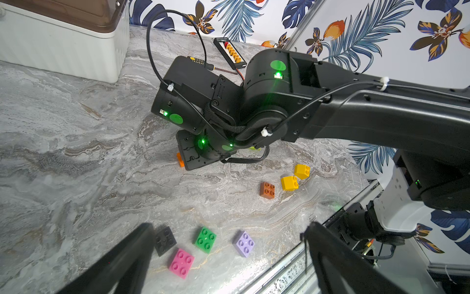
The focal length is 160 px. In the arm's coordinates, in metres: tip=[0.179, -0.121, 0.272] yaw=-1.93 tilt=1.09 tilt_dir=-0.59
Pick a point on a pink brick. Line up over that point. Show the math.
Pink brick: at (181, 263)
Where the gripper would land: (173, 245)
Gap right in the image ≈ 0.017 m
Gap up in the image ≈ -0.025 m
Image right, in the arm's axes = (cos(yaw), sin(yaw)) = (cos(-1.93), sin(-1.93)) = (-0.352, -0.936)
Image up, in the arm's axes = (-sin(yaw), cos(yaw)) = (0.936, -0.352)
Move = gap right × image right + gap up × image up = 0.017 × (-0.352, -0.936) + (-0.025) × (0.936, -0.352) = (-0.029, -0.007) m
Goal = tip + move = (0.179, -0.121) + (-0.029, -0.007) = (0.150, -0.128) m
Length of the move = √((-0.029)² + (-0.007)²) = 0.030 m
Lined up before moving (within 0.02 m)? 0.030 ≥ 0.02, so no
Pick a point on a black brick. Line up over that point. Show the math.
Black brick: at (165, 240)
Where the gripper would land: (173, 245)
Gap right in the image ≈ -0.015 m
Gap up in the image ≈ 0.006 m
Image right, in the arm's axes = (cos(yaw), sin(yaw)) = (cos(-1.93), sin(-1.93)) = (-0.352, -0.936)
Image up, in the arm's axes = (-sin(yaw), cos(yaw)) = (0.936, -0.352)
Move = gap right × image right + gap up × image up = -0.015 × (-0.352, -0.936) + 0.006 × (0.936, -0.352) = (0.011, 0.012) m
Goal = tip + move = (0.179, -0.121) + (0.011, 0.012) = (0.190, -0.109) m
Length of the move = √(0.011² + 0.012²) = 0.016 m
Lined up before moving (within 0.02 m)? 0.016 < 0.02, so yes
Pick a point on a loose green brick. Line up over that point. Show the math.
Loose green brick: at (205, 239)
Where the gripper would land: (173, 245)
Gap right in the image ≈ 0.057 m
Gap up in the image ≈ 0.010 m
Image right, in the arm's axes = (cos(yaw), sin(yaw)) = (cos(-1.93), sin(-1.93)) = (-0.352, -0.936)
Image up, in the arm's axes = (-sin(yaw), cos(yaw)) = (0.936, -0.352)
Move = gap right × image right + gap up × image up = 0.057 × (-0.352, -0.936) + 0.010 × (0.936, -0.352) = (-0.011, -0.057) m
Goal = tip + move = (0.179, -0.121) + (-0.011, -0.057) = (0.168, -0.178) m
Length of the move = √((-0.011)² + (-0.057)²) = 0.058 m
Lined up before moving (within 0.02 m)? 0.058 ≥ 0.02, so no
